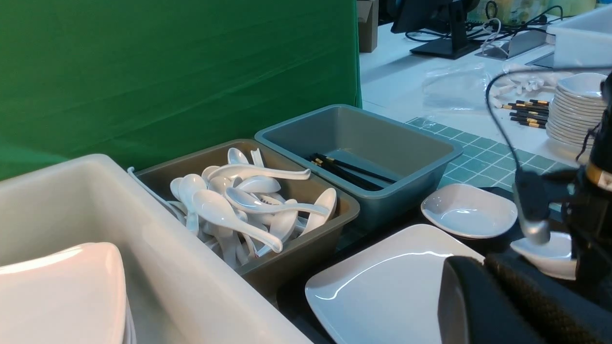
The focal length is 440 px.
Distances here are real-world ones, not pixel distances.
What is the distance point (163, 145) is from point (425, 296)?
44.9cm

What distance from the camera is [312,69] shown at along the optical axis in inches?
33.54

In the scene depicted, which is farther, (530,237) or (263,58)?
(263,58)

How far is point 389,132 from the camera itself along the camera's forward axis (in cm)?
82.6

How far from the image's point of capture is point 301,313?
0.525m

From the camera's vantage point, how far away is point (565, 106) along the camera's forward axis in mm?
835

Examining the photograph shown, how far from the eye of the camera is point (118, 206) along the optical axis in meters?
0.566

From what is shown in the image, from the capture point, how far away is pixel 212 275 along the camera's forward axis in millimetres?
401

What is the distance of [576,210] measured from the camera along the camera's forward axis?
0.455m

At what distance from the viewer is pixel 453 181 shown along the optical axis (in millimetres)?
808

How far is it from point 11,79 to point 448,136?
80.5 cm

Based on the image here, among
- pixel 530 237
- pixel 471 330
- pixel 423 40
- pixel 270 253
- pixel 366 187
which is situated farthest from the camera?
pixel 423 40

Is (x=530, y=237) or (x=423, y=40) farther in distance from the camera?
(x=423, y=40)

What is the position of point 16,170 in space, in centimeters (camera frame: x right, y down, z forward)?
(-37.5, -0.2, 57.0)

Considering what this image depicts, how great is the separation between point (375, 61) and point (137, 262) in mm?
1179

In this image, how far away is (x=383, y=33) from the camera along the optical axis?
6.220 feet

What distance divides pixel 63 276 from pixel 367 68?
3.800 feet

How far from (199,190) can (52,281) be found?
0.667 ft

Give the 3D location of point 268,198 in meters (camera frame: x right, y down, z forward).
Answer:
(-0.054, 0.039, 0.636)

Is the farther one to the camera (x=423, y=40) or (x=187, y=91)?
(x=423, y=40)

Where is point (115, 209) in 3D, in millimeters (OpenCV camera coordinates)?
(-249, 49, 577)

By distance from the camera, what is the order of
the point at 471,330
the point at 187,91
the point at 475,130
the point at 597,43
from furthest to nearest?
the point at 597,43
the point at 475,130
the point at 187,91
the point at 471,330

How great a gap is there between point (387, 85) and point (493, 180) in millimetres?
582
